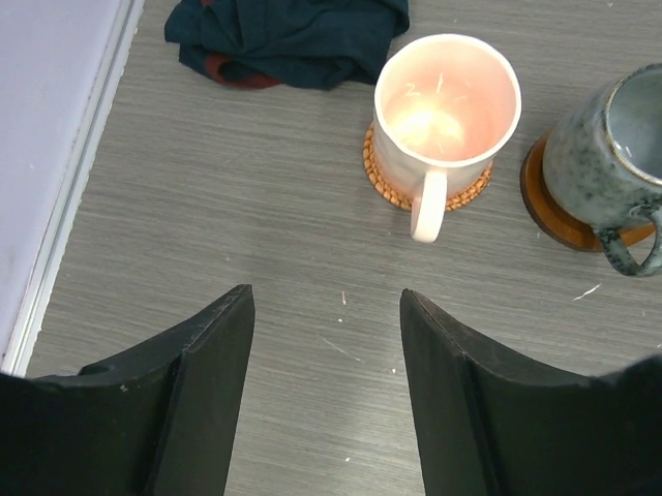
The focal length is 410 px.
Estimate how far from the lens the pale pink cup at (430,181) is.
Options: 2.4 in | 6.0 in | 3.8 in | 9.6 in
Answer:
9.6 in
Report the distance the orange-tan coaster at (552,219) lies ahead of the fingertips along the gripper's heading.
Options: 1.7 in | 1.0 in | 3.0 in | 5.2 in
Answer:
5.2 in
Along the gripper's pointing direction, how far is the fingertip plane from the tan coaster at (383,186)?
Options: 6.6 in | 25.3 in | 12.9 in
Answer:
6.6 in
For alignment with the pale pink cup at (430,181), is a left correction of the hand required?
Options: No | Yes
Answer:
No
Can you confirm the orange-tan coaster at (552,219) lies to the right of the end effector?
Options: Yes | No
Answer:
Yes
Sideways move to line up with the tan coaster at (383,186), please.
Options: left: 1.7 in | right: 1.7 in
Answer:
right: 1.7 in
